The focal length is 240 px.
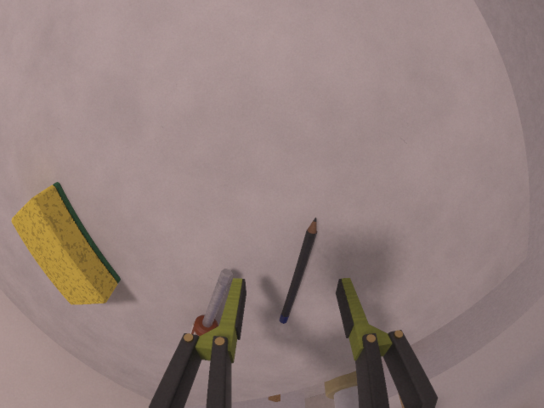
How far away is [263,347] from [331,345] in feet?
0.257

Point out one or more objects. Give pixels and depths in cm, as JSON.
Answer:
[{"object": "pencil", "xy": [299, 270], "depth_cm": 16.8}, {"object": "sponge", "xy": [65, 248], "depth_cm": 13.7}, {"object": "screwdriver", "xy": [213, 305], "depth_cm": 17.5}]

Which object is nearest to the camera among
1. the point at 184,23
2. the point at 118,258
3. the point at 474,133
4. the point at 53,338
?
the point at 184,23

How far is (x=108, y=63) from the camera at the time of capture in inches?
4.23

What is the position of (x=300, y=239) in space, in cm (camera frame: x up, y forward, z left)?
(-2.5, 16.4, -2.0)

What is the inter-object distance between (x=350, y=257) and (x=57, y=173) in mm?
253

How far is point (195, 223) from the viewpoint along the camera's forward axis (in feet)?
0.523

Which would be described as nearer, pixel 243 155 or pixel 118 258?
pixel 243 155

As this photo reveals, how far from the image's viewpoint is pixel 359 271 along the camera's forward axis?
179 millimetres

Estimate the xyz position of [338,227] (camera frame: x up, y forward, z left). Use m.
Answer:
(-0.016, 0.159, -0.046)

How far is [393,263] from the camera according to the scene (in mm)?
176

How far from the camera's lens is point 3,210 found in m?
0.161

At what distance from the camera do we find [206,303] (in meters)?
0.200

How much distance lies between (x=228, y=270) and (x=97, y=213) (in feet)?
0.391

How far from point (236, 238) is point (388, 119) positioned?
128 mm

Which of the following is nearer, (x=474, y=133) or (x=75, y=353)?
(x=474, y=133)

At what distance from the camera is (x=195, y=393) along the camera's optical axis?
346 mm

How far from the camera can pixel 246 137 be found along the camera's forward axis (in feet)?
0.434
